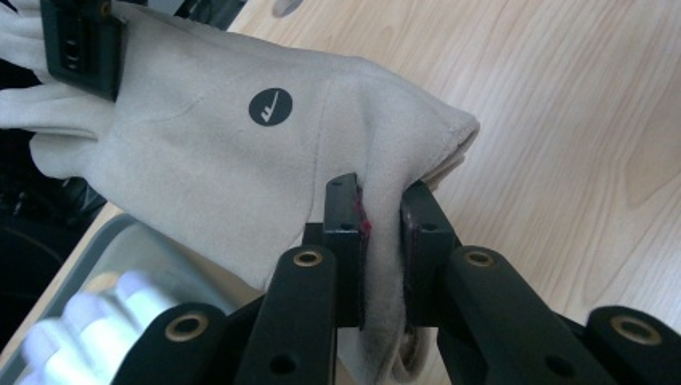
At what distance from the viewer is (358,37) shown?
341 millimetres

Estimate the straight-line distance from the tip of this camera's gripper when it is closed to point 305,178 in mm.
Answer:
30

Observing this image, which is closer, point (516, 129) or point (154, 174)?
point (154, 174)

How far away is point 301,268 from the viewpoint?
0.224 ft

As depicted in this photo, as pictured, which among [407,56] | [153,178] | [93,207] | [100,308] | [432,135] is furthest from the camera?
[93,207]

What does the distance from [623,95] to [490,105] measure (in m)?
0.07

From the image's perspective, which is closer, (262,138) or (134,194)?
(262,138)

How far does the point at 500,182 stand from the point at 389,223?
0.516ft

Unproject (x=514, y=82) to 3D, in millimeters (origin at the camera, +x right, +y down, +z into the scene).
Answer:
(123, -78, 245)

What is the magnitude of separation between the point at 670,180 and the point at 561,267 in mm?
71

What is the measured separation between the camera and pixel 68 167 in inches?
7.43

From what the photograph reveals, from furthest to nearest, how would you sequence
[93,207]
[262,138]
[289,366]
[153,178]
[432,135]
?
[93,207] > [153,178] > [262,138] > [432,135] > [289,366]

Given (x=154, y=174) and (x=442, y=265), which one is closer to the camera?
(x=442, y=265)

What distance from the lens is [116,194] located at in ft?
0.56

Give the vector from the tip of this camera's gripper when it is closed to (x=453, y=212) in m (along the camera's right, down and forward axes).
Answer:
(0.065, 0.005, 0.115)

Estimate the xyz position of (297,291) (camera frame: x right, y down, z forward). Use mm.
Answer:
(-8, 17, 62)

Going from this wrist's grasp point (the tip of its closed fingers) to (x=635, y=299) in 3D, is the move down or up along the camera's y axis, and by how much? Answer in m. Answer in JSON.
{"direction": "down", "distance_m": 0.045}

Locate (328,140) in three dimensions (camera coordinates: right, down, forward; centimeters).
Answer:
(-0.5, -1.9, 12.9)

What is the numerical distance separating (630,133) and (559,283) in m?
0.10

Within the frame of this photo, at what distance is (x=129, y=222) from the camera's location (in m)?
0.25

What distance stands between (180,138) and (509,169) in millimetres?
194

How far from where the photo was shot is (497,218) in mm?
215

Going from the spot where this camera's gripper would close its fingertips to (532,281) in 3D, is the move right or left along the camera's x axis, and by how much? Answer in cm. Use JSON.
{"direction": "right", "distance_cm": 9.7}

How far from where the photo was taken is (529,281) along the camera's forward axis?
0.636 feet

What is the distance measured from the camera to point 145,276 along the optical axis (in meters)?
0.23

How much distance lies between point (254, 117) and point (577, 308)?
7.38 inches

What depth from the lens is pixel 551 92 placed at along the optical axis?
230mm
